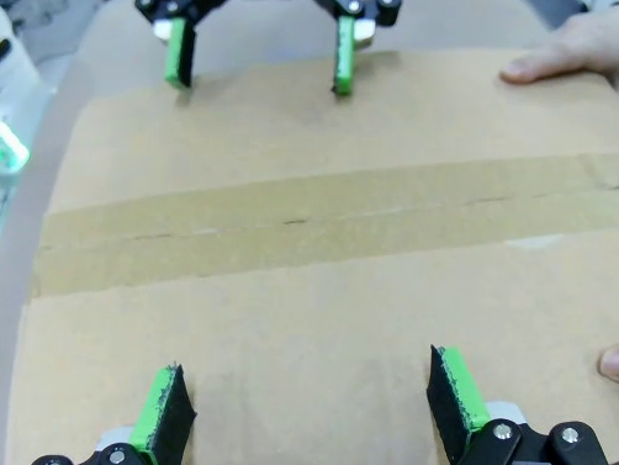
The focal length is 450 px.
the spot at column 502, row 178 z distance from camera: 20 cm
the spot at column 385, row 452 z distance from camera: 13 cm
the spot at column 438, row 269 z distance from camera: 17 cm
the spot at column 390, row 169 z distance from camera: 20 cm
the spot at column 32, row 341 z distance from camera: 16 cm
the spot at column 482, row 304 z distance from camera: 16 cm
